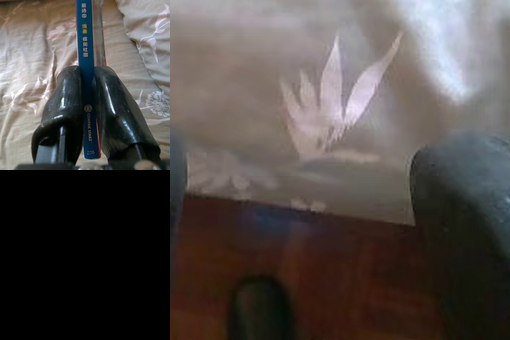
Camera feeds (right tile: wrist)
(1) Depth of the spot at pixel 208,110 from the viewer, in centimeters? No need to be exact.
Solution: Approx. 25 cm
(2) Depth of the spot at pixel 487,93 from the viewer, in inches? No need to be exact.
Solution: Approx. 10 in
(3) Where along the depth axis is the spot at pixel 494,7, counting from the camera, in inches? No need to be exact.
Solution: Approx. 10 in
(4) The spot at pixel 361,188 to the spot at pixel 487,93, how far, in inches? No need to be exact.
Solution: Approx. 3 in
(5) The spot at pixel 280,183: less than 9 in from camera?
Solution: No
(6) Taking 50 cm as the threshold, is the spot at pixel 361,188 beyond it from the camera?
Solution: No
